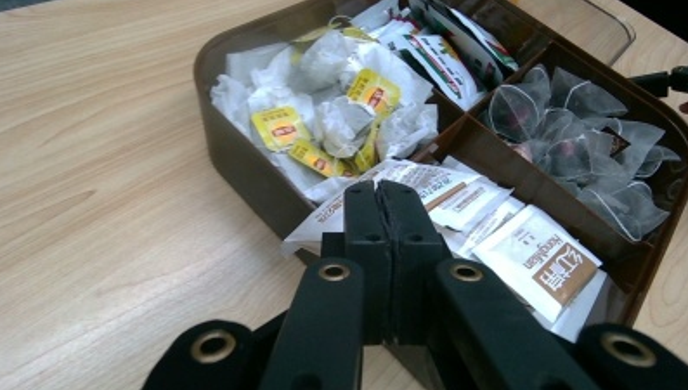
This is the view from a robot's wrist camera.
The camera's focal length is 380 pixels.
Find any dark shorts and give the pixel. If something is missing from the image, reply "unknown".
unknown

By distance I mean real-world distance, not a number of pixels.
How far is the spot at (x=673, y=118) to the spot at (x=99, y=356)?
They're about 38.0 centimetres apart.

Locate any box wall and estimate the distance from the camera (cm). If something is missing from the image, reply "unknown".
(x=241, y=146), 18.7 centimetres

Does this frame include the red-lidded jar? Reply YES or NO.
NO

